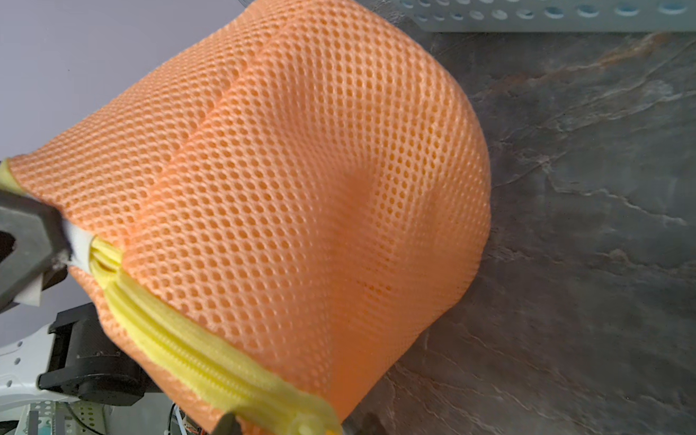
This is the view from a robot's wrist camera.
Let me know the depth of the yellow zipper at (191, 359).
8.7 centimeters.
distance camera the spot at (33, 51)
43.1 centimeters.
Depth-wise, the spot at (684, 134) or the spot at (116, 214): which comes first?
The spot at (116, 214).
